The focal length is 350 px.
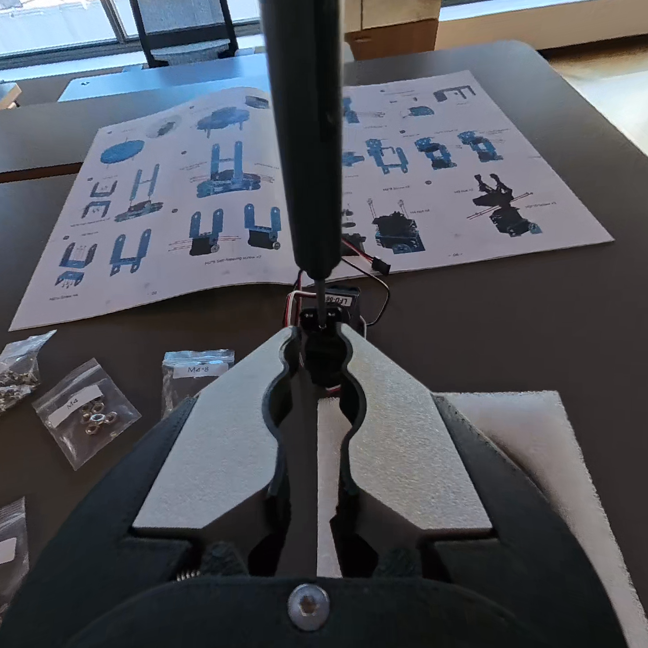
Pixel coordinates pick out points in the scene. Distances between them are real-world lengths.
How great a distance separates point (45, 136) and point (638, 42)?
4.28 meters

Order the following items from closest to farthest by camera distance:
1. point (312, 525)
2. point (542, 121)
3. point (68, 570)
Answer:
point (68, 570)
point (312, 525)
point (542, 121)

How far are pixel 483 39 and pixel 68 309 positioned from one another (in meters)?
3.52

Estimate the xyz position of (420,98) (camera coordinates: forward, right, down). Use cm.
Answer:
(39.7, 9.9, -23.0)

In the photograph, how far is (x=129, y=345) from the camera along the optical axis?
22.4 cm

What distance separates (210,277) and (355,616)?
0.732 ft

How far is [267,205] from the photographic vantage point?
0.29 metres

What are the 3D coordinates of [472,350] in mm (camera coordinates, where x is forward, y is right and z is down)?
(203, 85, 17)

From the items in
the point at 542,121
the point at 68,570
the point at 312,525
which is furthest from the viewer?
the point at 542,121

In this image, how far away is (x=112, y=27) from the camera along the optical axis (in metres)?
2.77

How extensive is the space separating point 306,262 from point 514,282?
0.579 feet

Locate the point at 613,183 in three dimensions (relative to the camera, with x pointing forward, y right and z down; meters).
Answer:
(0.285, 0.220, -0.104)

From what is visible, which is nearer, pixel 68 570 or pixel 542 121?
pixel 68 570

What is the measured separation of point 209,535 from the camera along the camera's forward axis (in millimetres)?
60

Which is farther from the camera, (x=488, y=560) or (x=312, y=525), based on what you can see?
(x=312, y=525)

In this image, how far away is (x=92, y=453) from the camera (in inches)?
7.07

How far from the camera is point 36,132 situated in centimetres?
42.4

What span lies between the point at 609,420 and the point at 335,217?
0.571ft

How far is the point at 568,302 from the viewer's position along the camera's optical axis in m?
0.22

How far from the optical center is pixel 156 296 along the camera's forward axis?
24.0 centimetres

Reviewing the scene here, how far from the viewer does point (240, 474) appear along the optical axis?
71 mm

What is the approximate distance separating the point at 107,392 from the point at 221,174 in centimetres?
20.3
